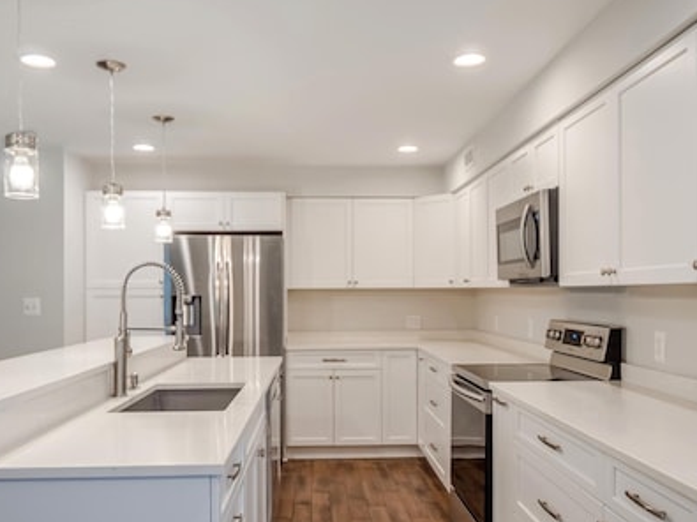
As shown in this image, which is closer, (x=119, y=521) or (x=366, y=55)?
(x=119, y=521)

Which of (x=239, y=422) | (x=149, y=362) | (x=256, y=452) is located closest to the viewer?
(x=239, y=422)

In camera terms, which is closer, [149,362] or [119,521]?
[119,521]

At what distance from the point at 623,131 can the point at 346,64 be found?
1351mm

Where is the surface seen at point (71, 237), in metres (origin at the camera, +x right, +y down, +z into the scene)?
(-2.16, -0.18, 4.54)

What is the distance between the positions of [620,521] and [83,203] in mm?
4506

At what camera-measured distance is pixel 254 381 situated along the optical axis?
273 centimetres

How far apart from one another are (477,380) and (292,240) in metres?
2.52

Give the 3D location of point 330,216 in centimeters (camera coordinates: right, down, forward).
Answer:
(-15, -37, 497)

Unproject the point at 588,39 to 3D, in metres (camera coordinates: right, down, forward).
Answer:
(1.01, -0.92, 2.53)

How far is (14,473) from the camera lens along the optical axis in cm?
138

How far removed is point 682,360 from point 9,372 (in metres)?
2.48

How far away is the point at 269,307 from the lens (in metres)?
4.52

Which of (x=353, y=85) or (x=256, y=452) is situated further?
(x=353, y=85)

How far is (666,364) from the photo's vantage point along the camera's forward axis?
2324 mm

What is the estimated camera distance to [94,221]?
15.9 feet

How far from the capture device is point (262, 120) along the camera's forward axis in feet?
12.7

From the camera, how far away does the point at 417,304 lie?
5.25 m

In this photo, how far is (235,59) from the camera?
2871 millimetres

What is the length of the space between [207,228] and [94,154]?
108cm

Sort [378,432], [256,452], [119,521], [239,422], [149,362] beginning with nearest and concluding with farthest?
[119,521] → [239,422] → [256,452] → [149,362] → [378,432]

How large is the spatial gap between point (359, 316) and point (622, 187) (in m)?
3.23

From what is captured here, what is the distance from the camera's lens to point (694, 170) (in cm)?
180
